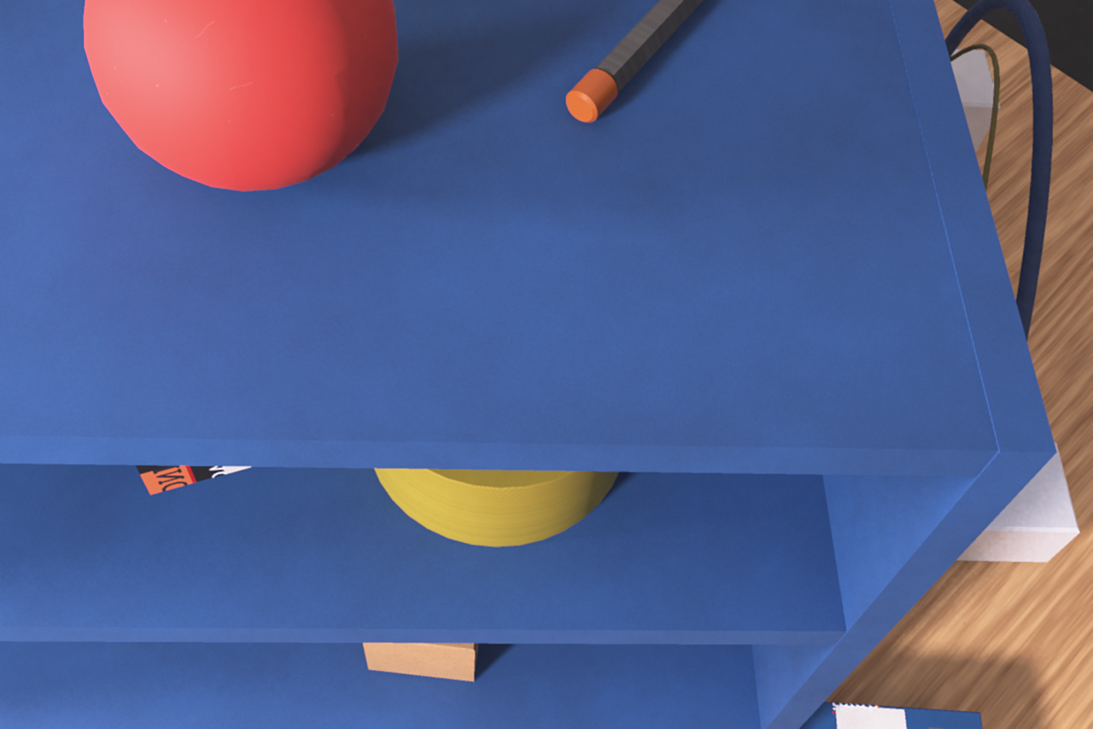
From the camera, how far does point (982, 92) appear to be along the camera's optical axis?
813mm

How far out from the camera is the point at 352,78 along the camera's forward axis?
284 mm

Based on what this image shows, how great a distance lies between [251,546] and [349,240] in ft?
0.48

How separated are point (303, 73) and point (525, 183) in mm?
77

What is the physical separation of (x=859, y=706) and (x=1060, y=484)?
19.6cm

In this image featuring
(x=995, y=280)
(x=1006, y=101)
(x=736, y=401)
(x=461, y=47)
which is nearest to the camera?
(x=736, y=401)

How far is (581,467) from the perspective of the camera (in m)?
0.30

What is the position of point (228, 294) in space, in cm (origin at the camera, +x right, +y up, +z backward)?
(-8.2, 1.8, -30.4)

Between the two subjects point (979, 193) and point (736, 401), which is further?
point (979, 193)

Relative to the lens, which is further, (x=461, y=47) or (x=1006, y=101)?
(x=1006, y=101)

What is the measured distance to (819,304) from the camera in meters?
0.32

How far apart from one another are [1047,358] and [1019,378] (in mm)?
568

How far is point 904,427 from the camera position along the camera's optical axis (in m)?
0.30

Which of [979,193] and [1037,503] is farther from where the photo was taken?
[1037,503]

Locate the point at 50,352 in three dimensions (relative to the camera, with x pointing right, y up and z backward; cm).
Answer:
(-12.2, 0.3, -29.2)

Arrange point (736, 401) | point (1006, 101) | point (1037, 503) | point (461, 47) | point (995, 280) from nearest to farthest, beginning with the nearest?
point (736, 401) < point (995, 280) < point (461, 47) < point (1037, 503) < point (1006, 101)

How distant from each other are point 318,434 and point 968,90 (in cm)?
66.4

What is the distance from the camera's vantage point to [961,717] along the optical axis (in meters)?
0.64

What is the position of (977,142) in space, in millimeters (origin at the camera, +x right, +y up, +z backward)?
(306, 157, -839)

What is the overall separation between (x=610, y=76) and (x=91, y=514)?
0.774ft

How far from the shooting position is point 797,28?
0.37m

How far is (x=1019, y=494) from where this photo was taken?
711 millimetres

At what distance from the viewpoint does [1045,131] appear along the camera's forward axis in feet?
1.90
